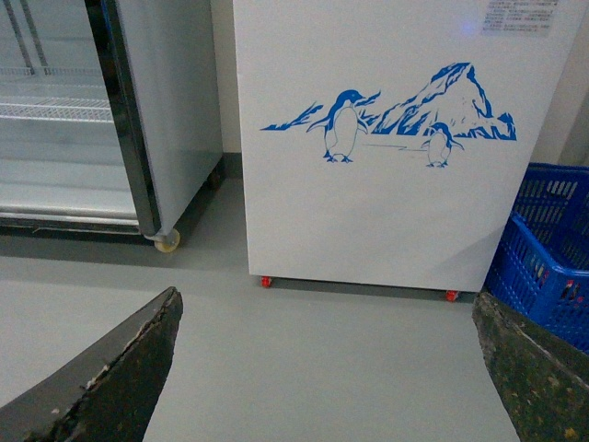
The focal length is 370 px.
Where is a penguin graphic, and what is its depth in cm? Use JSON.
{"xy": [342, 123], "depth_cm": 64.0}
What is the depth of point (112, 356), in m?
0.071
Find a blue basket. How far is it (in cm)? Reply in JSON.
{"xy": [538, 273], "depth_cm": 67.2}
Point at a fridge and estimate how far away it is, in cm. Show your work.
Position in the image: (393, 115)
Opposite edges: (242, 145), (533, 145)
Apparent size = 533 − 242 = 291 px
True size ≈ 50.5 cm
Distance = focal length × true size / apparent size = 370 × 50.5 / 291 = 64.2 cm
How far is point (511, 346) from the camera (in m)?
0.084
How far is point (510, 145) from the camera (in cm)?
62.4
